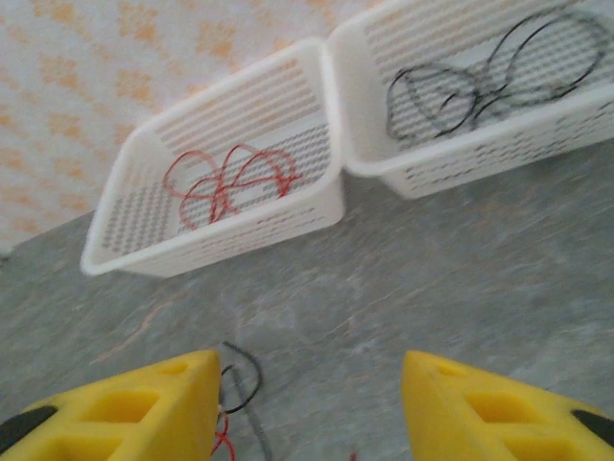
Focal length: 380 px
Question: Estimate the distance that separates the point at <137, 95> and the point at <225, 138>. In cm, please.
Answer: 14

Question: Measure how far the point at <90, 355> and the point at <291, 219> are from each other. In cm, please.
Answer: 37

Question: What's the distance from my viewpoint to the point at <90, 355>, in cm?
Answer: 52

Question: the depth at the point at <486, 197>, in cm?
Answer: 38

Question: The point at <69, 80> and the point at <247, 325>: which one is nearer to the camera?
Answer: point at <247, 325>

Question: The point at <137, 95> is how far from the camera, in cm?
Answer: 54

Question: How far from the point at <247, 325> is the point at <486, 197>, in cm?
Answer: 29

